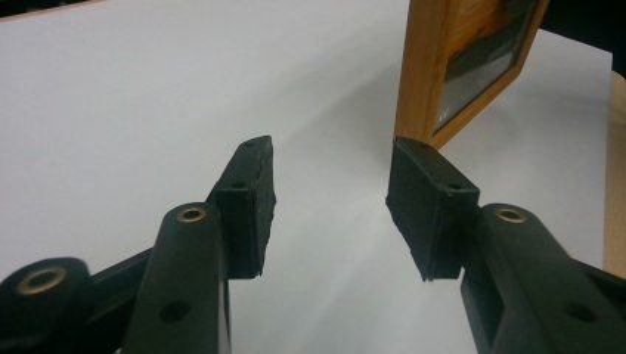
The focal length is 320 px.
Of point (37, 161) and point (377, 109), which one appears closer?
point (37, 161)

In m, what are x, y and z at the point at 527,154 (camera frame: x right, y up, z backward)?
(0.177, 0.019, -0.262)

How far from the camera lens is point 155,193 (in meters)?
0.186

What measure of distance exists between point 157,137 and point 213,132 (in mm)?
37

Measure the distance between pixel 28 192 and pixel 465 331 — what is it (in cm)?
24.1

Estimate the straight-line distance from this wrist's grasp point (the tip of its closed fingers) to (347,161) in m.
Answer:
0.122

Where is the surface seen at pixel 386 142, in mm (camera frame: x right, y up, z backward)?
(56, 27, -249)

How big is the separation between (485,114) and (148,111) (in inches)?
11.37

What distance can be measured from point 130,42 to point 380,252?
299 mm

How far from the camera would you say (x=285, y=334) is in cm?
14.3

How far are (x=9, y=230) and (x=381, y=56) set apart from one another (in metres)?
0.335

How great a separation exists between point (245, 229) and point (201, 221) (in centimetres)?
1.2

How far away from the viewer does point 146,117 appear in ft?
0.759

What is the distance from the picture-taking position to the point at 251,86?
0.278 metres

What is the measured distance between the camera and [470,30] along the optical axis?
0.182 m

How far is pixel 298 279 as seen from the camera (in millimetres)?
162

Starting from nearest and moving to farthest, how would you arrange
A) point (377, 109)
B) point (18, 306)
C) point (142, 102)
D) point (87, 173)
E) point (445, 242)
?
point (18, 306) < point (445, 242) < point (87, 173) < point (142, 102) < point (377, 109)

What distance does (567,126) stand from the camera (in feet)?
0.990

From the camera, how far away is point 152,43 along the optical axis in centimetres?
30.7

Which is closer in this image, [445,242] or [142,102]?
[445,242]

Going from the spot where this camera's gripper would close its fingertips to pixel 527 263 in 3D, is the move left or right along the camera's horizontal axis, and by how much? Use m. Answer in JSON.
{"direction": "right", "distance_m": 0.033}

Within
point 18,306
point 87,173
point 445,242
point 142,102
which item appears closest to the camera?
point 18,306

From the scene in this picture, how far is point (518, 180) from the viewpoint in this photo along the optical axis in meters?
0.237

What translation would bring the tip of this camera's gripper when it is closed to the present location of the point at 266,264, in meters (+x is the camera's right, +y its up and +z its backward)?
(-0.029, -0.050, -0.058)

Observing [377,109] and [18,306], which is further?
[377,109]

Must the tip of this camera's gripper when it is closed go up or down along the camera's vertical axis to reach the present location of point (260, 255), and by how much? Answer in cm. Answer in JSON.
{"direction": "down", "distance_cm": 2.7}

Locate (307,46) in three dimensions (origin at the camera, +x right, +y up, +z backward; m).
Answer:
(-0.006, 0.141, -0.343)
